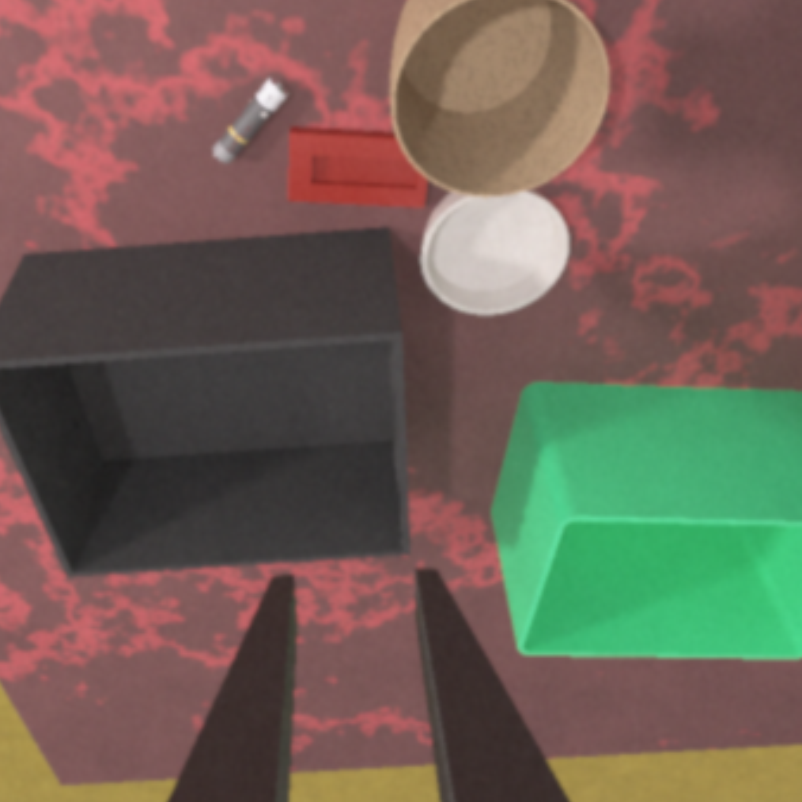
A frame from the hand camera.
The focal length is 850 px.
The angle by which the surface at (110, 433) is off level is 1°.
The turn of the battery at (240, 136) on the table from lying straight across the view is 47°.
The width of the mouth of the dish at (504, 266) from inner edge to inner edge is 68 millimeters.
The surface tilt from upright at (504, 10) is 90°.
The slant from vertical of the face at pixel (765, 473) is 0°.
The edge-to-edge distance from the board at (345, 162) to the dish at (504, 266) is 6 millimeters.
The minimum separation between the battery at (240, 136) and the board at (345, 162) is 11 millimeters.
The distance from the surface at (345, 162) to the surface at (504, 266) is 102 millimeters.
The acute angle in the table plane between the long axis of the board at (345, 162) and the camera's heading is 79°.
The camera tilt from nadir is 42°.
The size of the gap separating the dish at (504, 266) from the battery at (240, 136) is 91 millimeters.
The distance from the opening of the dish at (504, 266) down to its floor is 14 millimeters.
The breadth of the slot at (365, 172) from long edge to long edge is 15 millimeters.
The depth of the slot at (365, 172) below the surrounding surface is 4 millimeters.
